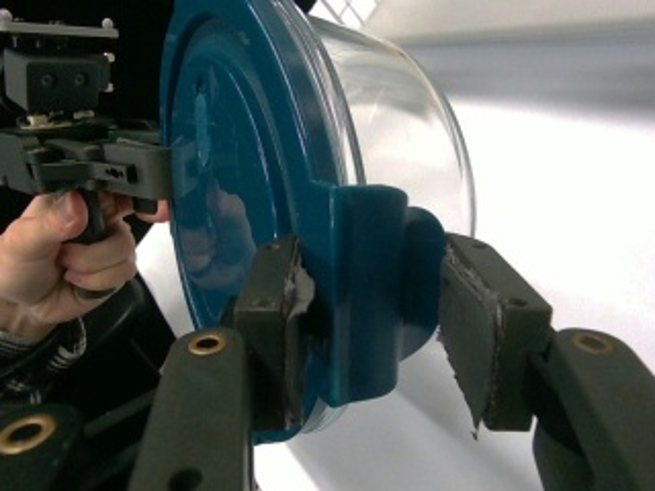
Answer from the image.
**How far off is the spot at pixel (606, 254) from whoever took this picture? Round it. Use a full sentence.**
From where the picture was taken, the spot at pixel (606, 254) is about 7 in away.

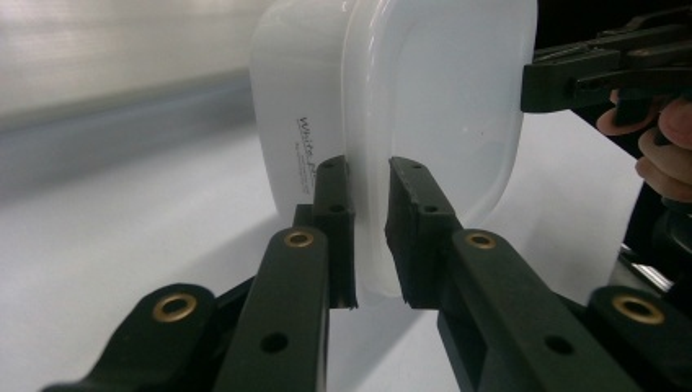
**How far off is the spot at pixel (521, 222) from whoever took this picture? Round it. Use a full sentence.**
From where the picture was taken, the spot at pixel (521, 222) is about 11 in away.

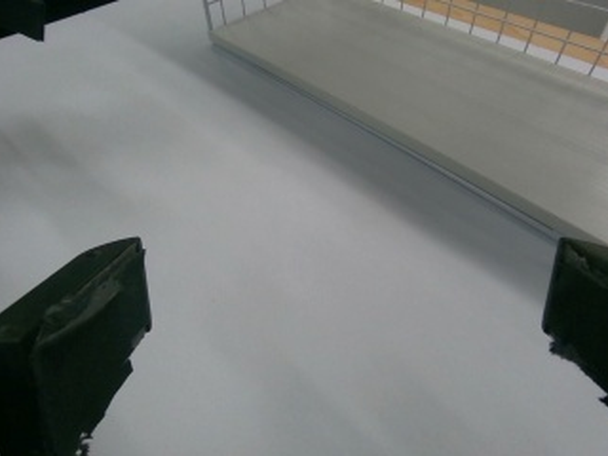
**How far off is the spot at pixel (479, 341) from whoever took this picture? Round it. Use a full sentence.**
From where the picture was taken, the spot at pixel (479, 341) is about 8 in away.

